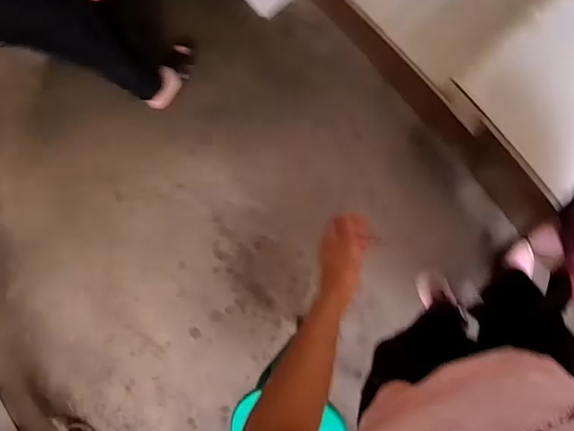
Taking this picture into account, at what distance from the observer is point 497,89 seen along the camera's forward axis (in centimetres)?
63.0

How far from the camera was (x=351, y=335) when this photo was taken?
1.46 m

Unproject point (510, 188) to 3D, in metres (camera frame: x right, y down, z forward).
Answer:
(0.656, -0.069, 1.272)

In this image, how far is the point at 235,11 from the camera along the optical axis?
161.5 centimetres

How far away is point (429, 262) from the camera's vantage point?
1.37 metres

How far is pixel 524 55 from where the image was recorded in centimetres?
59.6

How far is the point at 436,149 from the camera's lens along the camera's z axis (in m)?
1.39

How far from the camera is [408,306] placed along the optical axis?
4.500 feet

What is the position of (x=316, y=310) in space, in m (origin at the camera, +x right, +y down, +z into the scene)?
(0.033, 0.109, 0.526)

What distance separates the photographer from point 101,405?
1.74 meters

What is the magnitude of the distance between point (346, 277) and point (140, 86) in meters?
1.41

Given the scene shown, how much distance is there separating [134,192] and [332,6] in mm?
1013

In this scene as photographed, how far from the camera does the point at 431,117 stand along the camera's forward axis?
141.3 centimetres

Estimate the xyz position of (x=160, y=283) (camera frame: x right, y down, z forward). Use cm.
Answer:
(-47.5, 25.9, 170.9)
